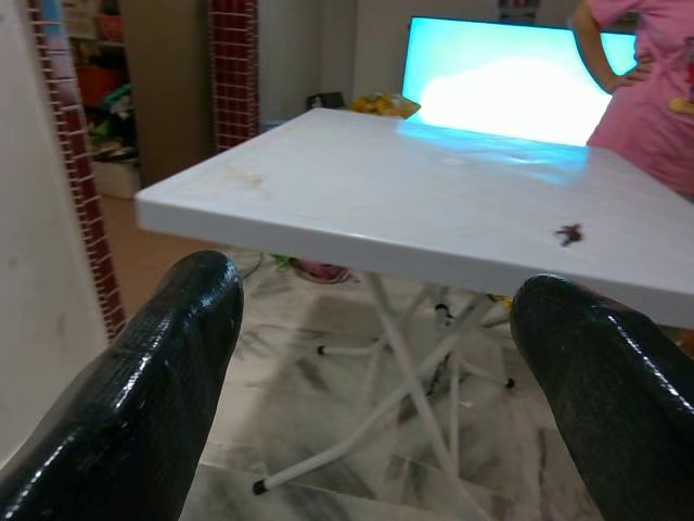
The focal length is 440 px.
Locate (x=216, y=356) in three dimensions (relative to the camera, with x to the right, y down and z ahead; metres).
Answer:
(-0.026, 0.018, 0.084)

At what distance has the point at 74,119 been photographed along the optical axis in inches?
34.54

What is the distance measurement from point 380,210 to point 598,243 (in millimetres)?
252

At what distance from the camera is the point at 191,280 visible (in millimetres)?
84

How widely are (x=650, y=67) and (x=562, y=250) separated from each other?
0.990 meters

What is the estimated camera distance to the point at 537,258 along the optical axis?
0.450 m

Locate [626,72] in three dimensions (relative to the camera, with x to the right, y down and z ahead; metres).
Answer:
(0.765, -0.536, 1.207)

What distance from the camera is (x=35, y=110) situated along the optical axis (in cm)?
82.3

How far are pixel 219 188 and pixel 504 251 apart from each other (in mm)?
354

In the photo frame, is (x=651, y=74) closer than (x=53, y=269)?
No

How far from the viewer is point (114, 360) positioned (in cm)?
6.3

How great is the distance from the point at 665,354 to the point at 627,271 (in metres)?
0.439

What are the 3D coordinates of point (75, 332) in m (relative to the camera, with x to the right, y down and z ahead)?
(-0.625, 0.154, 0.986)

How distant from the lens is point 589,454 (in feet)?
0.244

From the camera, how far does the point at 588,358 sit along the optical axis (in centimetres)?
7.5

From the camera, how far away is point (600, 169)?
33.58 inches

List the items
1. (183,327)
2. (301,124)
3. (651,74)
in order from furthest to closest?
1. (651,74)
2. (301,124)
3. (183,327)

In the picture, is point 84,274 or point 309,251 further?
point 84,274

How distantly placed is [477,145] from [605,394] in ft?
3.010

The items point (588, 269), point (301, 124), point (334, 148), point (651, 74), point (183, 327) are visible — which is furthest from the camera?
point (651, 74)

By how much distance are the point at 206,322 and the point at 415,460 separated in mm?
1068

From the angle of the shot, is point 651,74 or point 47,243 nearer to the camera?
point 47,243

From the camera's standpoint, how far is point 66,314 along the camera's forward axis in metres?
0.956
